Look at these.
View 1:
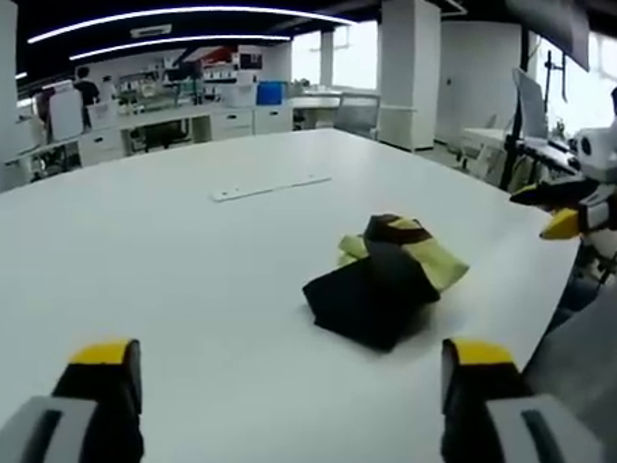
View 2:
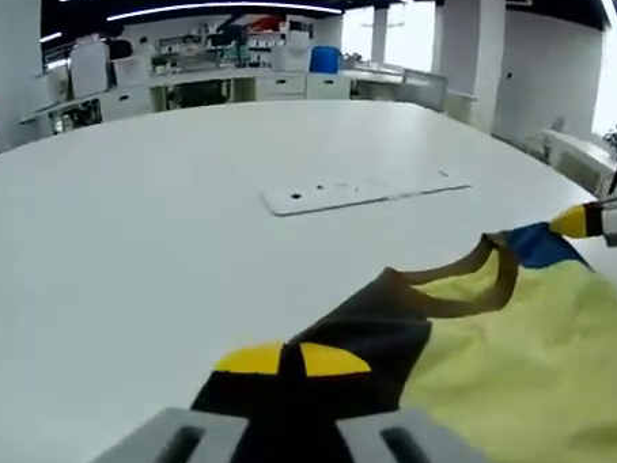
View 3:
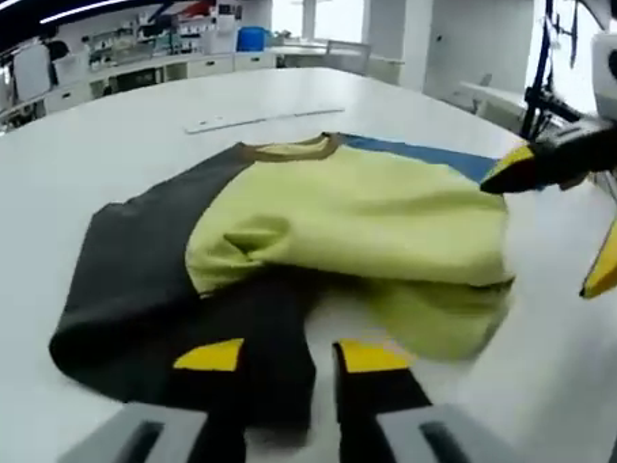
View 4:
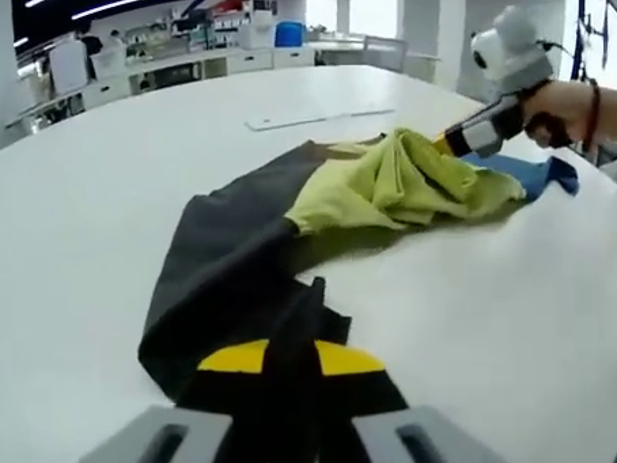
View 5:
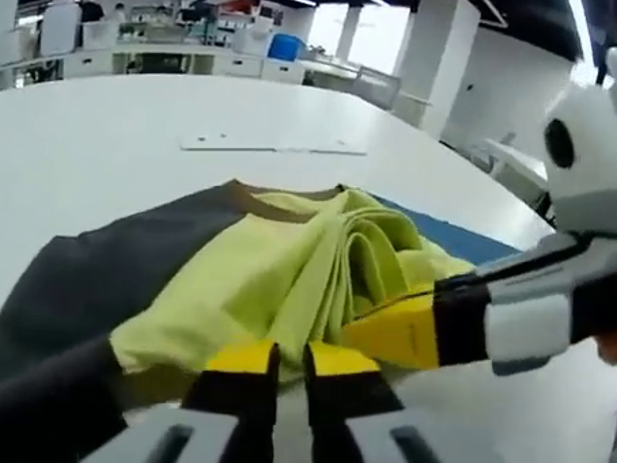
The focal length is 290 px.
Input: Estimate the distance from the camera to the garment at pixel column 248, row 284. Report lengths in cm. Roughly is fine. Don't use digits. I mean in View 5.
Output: fourteen centimetres
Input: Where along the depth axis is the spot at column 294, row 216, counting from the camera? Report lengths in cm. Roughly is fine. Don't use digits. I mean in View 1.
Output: fifty-three centimetres
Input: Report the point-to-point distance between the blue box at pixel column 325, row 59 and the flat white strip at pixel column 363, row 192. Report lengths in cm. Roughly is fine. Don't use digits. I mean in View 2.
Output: two hundred thirty-four centimetres
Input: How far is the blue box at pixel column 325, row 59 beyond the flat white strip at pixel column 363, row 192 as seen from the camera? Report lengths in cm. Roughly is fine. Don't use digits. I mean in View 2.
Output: one hundred eighty-four centimetres
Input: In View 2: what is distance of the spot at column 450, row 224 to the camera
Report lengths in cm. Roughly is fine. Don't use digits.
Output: twenty-eight centimetres
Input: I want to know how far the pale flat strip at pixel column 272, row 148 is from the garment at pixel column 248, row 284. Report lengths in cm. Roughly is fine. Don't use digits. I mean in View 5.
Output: twenty-eight centimetres
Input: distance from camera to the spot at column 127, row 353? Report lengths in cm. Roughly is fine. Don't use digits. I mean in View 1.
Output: eight centimetres
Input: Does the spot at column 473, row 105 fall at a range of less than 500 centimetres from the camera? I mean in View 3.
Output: yes
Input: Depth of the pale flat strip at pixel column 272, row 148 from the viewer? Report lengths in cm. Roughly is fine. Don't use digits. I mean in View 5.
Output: thirty-eight centimetres
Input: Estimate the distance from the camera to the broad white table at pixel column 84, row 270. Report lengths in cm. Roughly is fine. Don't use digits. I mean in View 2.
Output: eighteen centimetres
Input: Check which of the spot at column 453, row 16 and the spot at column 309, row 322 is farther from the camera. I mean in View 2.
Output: the spot at column 453, row 16
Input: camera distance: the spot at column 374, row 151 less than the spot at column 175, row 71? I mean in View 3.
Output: yes
